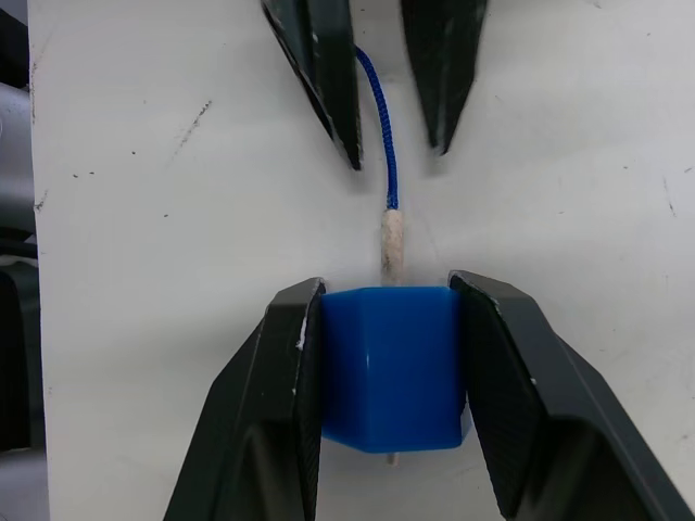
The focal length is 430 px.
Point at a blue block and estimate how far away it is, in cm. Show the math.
Position in the image: (388, 364)
Opposite edges: (393, 287), (394, 451)
Apparent span = √((394 − 393)² + (451 − 287)²) = 164 px
Actual span ≈ 2.9 cm
Distance from the camera = focal length × actual span ÷ apparent span = 430 × 2.9 ÷ 164 = 7.6 cm
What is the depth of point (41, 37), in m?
0.12
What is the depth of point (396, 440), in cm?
7.4
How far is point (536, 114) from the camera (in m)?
0.12
